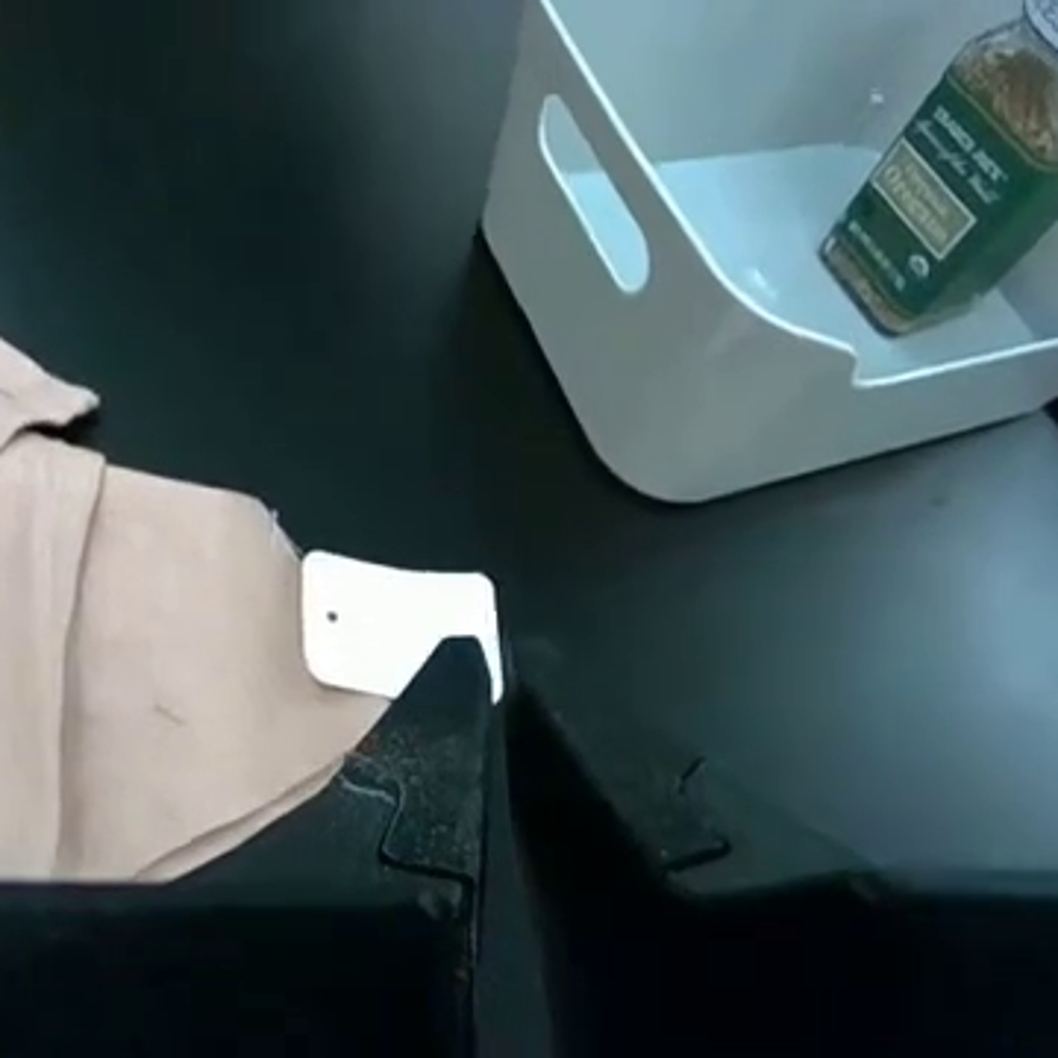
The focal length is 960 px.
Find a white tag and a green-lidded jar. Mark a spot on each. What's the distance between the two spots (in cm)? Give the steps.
White tag: pixel (383, 612), depth: about 22.8 cm
Green-lidded jar: pixel (1035, 113), depth: about 24.6 cm
Offset in the image plane: about 21.2 cm
Depth offset = 24.6 - 22.8 = 1.8 cm
Straight-line distance = sqrt(offset in the image plane^2 + depth offset^2) = sqrt(21.2^2 + 1.8^2) = 21.3 cm
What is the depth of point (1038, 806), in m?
0.243
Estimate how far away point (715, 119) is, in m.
0.321
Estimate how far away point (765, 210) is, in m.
0.332
